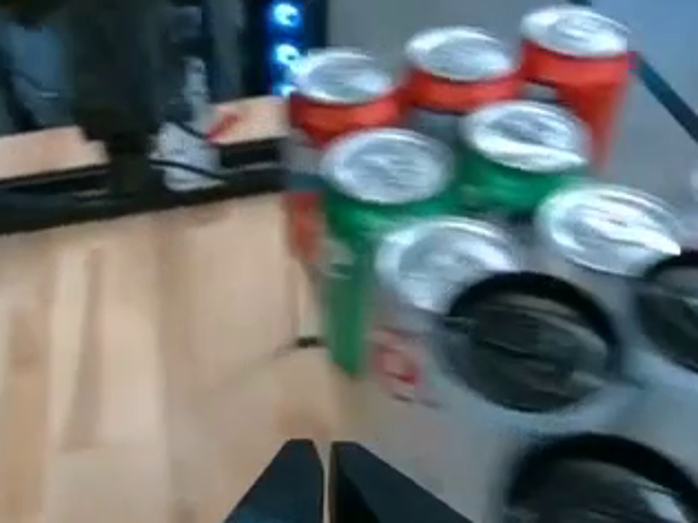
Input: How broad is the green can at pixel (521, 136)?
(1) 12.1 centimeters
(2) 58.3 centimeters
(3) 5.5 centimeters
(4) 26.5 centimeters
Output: 3
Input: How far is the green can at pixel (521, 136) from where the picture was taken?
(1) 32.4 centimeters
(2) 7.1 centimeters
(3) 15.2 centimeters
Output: 1
